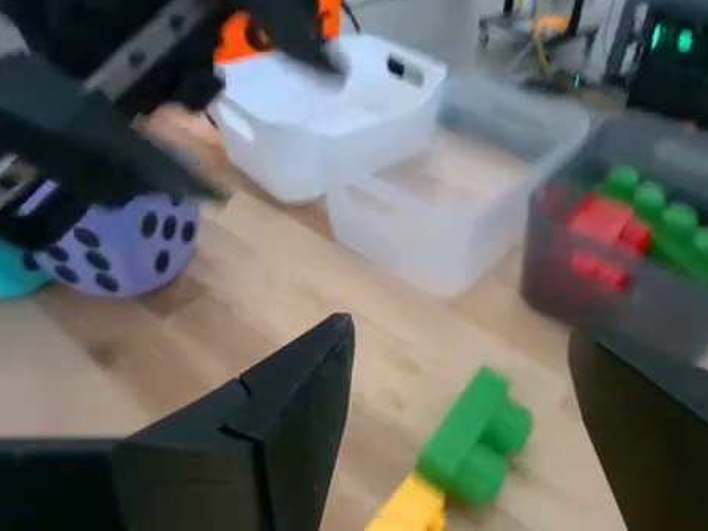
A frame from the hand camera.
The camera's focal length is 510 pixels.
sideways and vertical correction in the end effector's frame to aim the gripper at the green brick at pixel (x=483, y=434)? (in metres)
Right: 0.024 metres, then down: 0.125 metres.
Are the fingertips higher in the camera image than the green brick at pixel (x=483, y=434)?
Yes.
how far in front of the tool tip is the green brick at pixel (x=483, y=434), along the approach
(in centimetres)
Roughly 11.7 centimetres.
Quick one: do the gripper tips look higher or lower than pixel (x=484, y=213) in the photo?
Lower.
